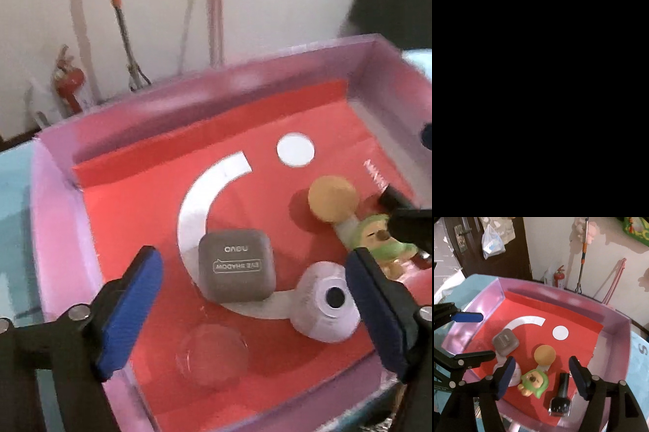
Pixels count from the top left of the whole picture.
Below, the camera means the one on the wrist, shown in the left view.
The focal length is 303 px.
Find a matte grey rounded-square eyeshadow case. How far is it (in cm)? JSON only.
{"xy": [236, 272], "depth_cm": 17.5}
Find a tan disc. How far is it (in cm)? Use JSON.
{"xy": [331, 199], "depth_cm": 20.9}
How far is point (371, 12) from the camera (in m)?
1.23
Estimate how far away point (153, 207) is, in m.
0.21
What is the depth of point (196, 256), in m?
0.20
